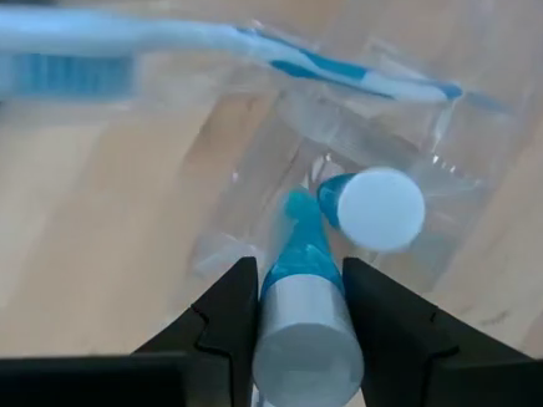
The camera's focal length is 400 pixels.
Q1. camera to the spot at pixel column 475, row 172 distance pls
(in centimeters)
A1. 18.8 cm

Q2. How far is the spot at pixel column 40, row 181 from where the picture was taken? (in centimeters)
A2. 21.5 cm

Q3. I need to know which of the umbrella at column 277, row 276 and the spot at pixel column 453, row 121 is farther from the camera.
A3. not in view

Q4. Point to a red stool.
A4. not in this picture

